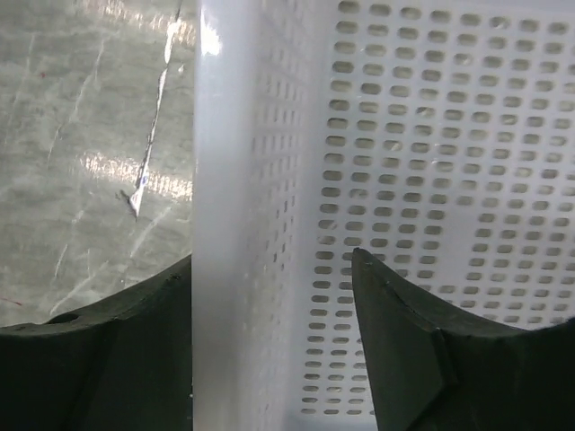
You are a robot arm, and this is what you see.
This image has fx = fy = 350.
Point <352, 139> and point <499, 132>: distance (millimeters)?
Answer: 70 millimeters
Find the depth of point <116, 96>. (Unit: millimeters)
Answer: 187 millimeters
Please report the distance between the lens and point <314, 277>. (Unit: millimeters)
Answer: 185 millimeters
Okay, point <338, 109> versus point <52, 412>: which one's closer to the camera?
Answer: point <52, 412>
How much distance separates the camera from point <499, 132> (millimeters)?
Answer: 167 millimeters
